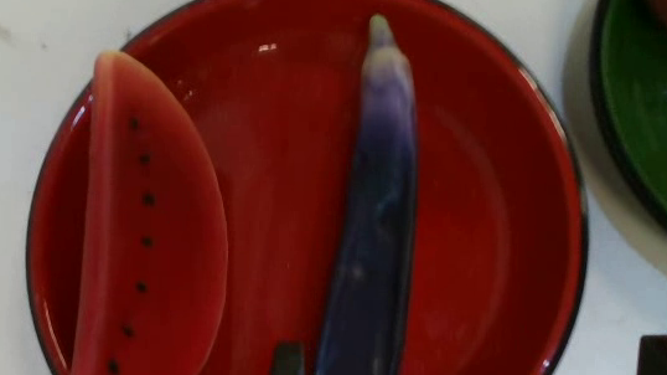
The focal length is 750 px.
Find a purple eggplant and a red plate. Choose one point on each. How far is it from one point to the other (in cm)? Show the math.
Purple eggplant: pixel (372, 256), depth ≈ 31.5 cm
Red plate: pixel (490, 207), depth ≈ 34.6 cm
Offset across the image ≈ 6.0 cm
Depth offset = 34.6 − 31.5 = 3.1 cm
Total distance = √(offset across the image² + depth offset²) = √(6.0² + 3.1²) = 6.8 cm
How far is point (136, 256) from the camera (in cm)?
29.7
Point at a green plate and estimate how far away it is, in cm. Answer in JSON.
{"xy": [663, 144], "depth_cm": 33.5}
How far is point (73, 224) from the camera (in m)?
0.35
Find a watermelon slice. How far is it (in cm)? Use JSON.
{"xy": [149, 256], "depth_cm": 30.2}
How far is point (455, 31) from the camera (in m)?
0.34
